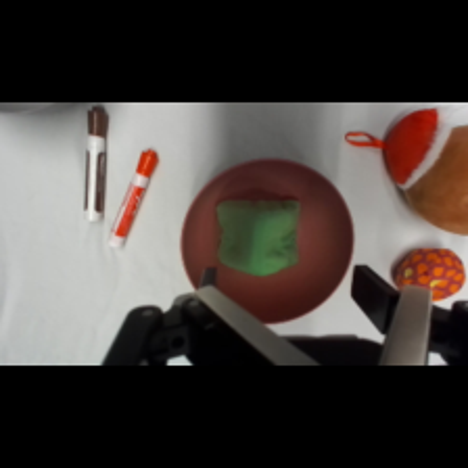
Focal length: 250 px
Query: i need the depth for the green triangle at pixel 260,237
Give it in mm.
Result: Approx. 269 millimeters.
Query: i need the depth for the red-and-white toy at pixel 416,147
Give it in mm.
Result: Approx. 250 millimeters.
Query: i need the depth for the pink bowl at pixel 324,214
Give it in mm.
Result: Approx. 276 millimeters.
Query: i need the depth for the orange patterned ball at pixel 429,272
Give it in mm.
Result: Approx. 285 millimeters.
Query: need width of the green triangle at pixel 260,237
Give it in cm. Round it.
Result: Approx. 9 centimeters.
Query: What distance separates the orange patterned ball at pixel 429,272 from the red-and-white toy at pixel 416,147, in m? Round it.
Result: Approx. 0.14 meters.
